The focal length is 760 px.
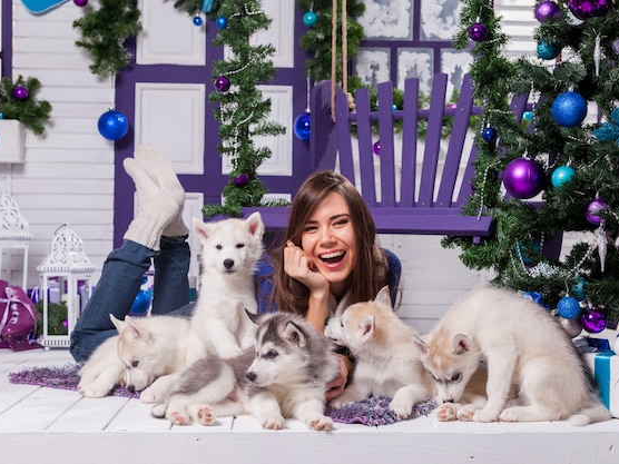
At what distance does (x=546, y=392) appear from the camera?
2.12 m

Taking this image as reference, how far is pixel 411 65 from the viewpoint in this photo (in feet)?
21.2

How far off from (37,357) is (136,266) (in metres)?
1.33

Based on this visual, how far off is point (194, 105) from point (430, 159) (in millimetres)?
2637

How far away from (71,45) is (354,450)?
5284 mm

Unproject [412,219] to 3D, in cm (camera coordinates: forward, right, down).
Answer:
(398, 54, -6)

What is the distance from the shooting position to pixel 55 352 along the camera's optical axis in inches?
178

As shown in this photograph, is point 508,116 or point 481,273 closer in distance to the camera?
point 508,116

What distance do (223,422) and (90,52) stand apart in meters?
4.86

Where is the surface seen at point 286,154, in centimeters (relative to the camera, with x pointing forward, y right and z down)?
(634, -19, -65)

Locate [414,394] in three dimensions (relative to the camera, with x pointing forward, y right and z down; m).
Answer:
(2.29, 0.32, 0.49)

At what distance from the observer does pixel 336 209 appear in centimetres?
270

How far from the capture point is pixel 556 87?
2.63 metres

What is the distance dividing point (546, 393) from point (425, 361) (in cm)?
35

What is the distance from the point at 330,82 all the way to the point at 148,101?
2.15 meters

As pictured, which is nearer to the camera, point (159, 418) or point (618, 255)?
point (159, 418)

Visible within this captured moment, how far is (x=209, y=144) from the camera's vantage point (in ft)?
20.9

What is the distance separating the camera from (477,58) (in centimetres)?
374

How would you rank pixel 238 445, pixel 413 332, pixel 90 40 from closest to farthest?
pixel 238 445, pixel 413 332, pixel 90 40

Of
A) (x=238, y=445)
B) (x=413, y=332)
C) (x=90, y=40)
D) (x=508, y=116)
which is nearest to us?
(x=238, y=445)

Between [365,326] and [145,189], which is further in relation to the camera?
[145,189]

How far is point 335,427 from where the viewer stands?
6.74 feet

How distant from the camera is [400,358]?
7.65 feet
